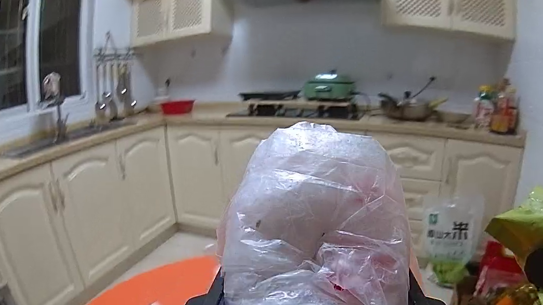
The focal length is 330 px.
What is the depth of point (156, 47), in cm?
226.1
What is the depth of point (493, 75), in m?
1.85
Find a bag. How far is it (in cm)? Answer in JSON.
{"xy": [313, 260], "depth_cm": 10.1}
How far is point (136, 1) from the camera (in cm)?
210.4
